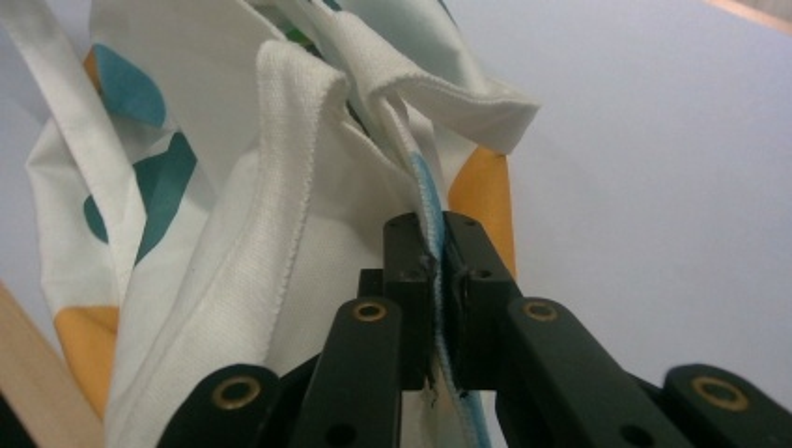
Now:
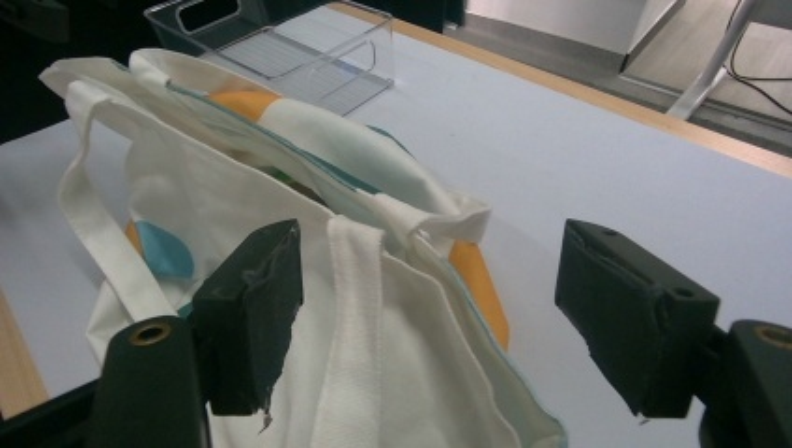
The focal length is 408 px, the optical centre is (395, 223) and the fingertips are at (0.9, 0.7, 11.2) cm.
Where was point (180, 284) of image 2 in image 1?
[138, 129]
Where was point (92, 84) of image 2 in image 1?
out of view
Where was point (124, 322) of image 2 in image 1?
[65, 161]
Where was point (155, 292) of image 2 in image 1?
[106, 131]
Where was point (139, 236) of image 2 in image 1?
[95, 63]
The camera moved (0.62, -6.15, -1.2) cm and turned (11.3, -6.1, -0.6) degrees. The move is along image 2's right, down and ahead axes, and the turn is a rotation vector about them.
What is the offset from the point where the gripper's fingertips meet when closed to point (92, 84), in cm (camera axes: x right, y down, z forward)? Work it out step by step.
In image 1: out of view, so can't triangulate
Depth by eye ~ 23.2 cm
Right of the camera ~ -17.4 cm
Down from the camera ~ -8.0 cm
From the fingertips = (right, down, depth) - fingertips = (-17.4, -8.0, 23.2) - (0.9, 0.7, 11.2) = (-18.3, -8.7, 12.0) cm
Between the fingers? no
